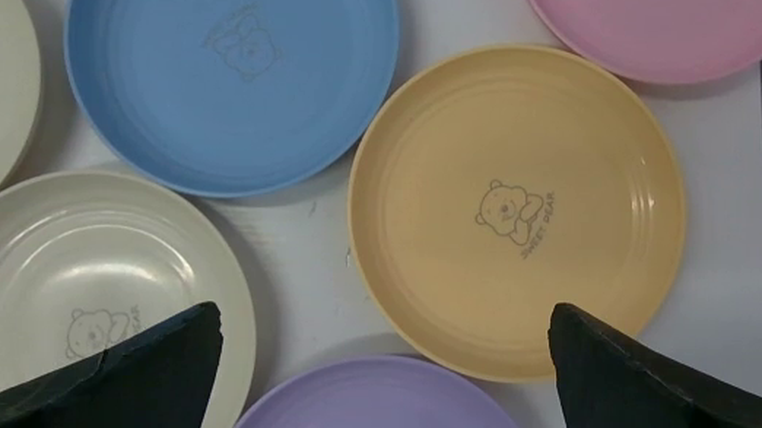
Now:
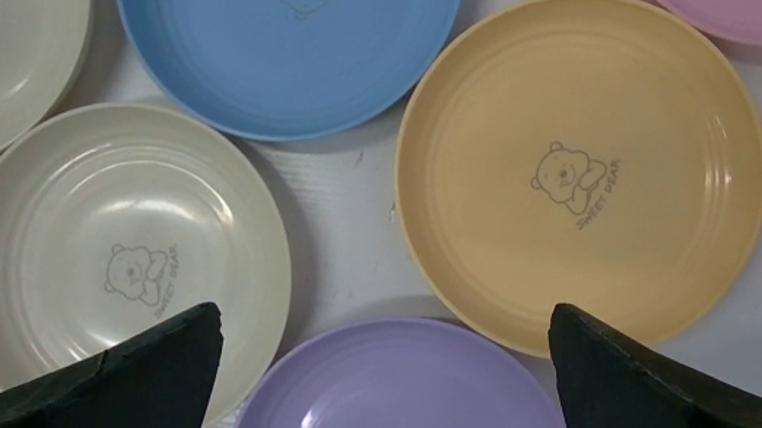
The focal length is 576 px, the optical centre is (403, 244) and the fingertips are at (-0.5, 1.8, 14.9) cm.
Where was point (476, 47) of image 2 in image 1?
[415, 98]
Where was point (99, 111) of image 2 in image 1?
[54, 180]
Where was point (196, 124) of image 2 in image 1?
[152, 186]
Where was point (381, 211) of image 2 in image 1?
[337, 256]
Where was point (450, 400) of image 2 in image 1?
out of view
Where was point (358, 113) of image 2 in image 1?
[310, 165]
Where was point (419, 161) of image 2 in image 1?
[370, 206]
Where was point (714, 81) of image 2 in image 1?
[629, 116]
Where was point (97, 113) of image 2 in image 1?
[51, 182]
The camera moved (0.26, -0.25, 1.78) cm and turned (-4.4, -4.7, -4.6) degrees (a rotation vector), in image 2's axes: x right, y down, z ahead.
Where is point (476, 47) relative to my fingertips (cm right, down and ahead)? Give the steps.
Same point in image 1: (415, 98)
Lens distortion: small
Corrected for the turn = (415, 98) rotated by (4.4, 4.7, 4.6) degrees = (477, 52)
Parallax in y = 52 - 47 = 5 px, too small to triangulate
Estimated depth: about 31.9 cm
Right of the camera = (x - centre x) * depth / focal length = (476 - 403) * 31.9 / 576 = 4.0 cm
Down from the camera = (y - centre y) * depth / focal length = (47 - 244) * 31.9 / 576 = -10.9 cm
From the fingertips = (right, down, depth) - fingertips = (4.0, -10.9, 31.9) - (-0.5, 1.8, 14.9) = (4.5, -12.7, 17.0) cm
Between the fingers? no
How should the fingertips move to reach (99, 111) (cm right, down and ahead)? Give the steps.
Same point in image 1: (54, 180)
Lens distortion: small
Corrected for the turn = (54, 180) rotated by (4.4, 4.7, 4.6) degrees = (119, 113)
Parallax in x = 119 - 99 = 20 px
Pixels from centre = 119 - 403 = -284 px
Depth = (focal length * move right - pixels from centre * move ahead) / parallax = (576 * 0.26 - (-284) * 1.78) / 20 = (149.76 - (-505.52)) / 20 = 655.28 / 20 = 32.8 cm
Right of the camera: about -17.5 cm
Down from the camera: about -7.6 cm
From the fingertips = (right, down, depth) - fingertips = (-17.5, -7.6, 32.8) - (-0.5, 1.8, 14.9) = (-17.0, -9.4, 17.9) cm
Between the fingers? no
